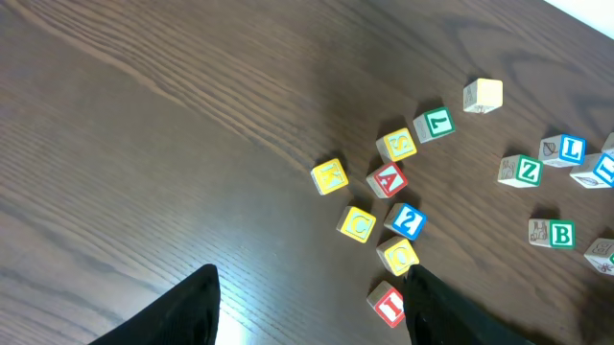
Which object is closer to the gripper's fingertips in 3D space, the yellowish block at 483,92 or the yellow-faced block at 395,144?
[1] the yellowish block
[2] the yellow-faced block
[2] the yellow-faced block
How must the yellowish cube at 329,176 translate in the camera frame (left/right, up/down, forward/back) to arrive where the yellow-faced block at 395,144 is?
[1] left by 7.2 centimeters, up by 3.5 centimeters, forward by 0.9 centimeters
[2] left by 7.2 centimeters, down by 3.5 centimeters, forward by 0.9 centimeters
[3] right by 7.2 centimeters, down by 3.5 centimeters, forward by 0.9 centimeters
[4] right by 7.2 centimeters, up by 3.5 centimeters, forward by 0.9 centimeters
[4] right by 7.2 centimeters, up by 3.5 centimeters, forward by 0.9 centimeters
